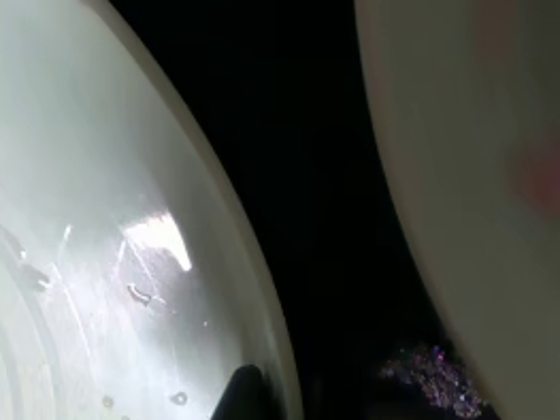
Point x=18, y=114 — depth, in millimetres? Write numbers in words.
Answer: Eighty-eight millimetres.
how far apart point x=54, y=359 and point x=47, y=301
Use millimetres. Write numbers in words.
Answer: Nine millimetres.
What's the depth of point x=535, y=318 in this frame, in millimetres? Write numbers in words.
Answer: Eighty-four millimetres.
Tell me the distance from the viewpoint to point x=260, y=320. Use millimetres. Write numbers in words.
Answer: Ninety-two millimetres.
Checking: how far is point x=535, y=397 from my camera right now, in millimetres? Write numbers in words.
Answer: Eighty-seven millimetres.
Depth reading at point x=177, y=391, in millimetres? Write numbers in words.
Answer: One hundred millimetres.
